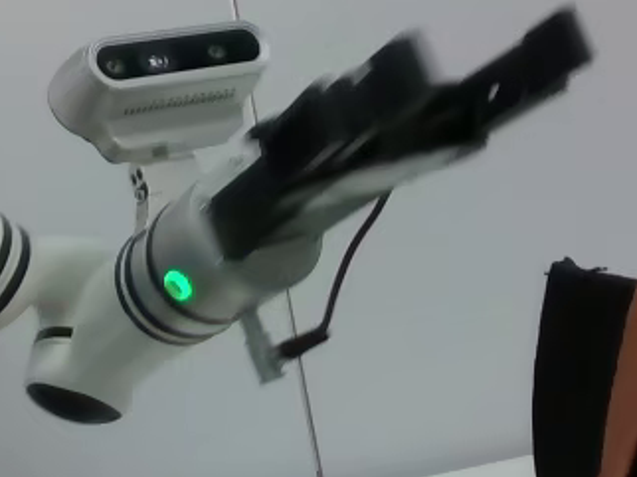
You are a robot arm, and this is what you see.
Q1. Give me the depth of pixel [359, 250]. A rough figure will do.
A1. Around 89 centimeters.

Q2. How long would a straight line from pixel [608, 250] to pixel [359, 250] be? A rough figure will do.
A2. Around 19 centimeters.

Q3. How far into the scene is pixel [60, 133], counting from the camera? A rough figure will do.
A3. Around 85 centimeters.

